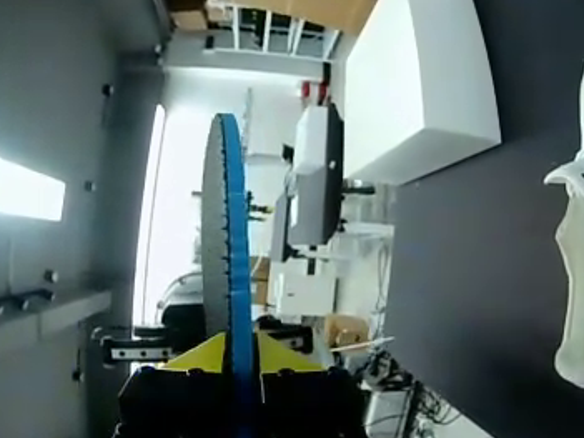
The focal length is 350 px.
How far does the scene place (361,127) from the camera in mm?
675

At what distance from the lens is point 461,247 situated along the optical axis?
53.9 centimetres

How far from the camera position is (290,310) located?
3.804 meters

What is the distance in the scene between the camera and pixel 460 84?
0.433m

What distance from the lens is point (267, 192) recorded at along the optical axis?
423.4 centimetres

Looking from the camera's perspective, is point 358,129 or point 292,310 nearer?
point 358,129

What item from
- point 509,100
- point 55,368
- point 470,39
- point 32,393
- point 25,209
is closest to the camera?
point 509,100

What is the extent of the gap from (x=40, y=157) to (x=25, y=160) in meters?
0.283

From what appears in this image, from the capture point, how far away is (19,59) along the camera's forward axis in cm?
216.2

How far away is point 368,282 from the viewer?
3019mm

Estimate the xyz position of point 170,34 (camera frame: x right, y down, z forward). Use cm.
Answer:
(-179.7, -286.1, 466.0)

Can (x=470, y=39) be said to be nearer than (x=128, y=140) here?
Yes

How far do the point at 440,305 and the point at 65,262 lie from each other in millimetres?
4332

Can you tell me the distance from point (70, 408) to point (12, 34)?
468.5cm

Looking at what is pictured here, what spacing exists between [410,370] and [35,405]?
4.217 m

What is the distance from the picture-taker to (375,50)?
0.594 m

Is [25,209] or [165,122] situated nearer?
[25,209]

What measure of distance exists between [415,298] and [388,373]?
4.986 ft

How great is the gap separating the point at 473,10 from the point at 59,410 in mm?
5225

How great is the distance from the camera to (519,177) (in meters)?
0.402

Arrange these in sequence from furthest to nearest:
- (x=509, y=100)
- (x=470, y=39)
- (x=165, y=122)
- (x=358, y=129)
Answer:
(x=165, y=122), (x=358, y=129), (x=470, y=39), (x=509, y=100)

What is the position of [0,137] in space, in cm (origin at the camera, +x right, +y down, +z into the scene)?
(-243.8, -69.3, 217.1)

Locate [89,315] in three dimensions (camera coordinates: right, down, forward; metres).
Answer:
(-2.579, 1.280, 3.884)
